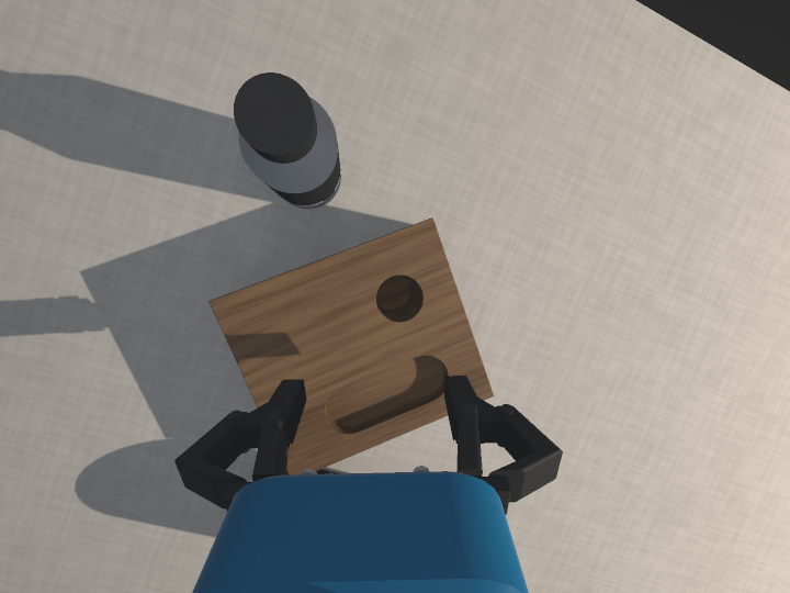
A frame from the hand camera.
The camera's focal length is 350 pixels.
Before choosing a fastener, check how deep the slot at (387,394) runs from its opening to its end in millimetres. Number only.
10
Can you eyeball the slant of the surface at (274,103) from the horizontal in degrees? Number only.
0
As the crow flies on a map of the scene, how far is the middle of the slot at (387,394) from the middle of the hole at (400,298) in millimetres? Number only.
58
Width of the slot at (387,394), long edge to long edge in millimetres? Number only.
30
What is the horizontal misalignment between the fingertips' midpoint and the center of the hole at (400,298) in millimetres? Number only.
41
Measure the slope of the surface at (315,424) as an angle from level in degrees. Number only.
0
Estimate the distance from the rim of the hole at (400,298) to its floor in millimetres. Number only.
46
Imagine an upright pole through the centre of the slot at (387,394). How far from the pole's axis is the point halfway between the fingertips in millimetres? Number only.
23
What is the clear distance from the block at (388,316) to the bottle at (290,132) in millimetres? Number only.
34
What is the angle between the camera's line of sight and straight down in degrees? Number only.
10
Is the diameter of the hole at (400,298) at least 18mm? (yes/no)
yes
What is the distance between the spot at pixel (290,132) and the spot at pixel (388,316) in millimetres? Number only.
116
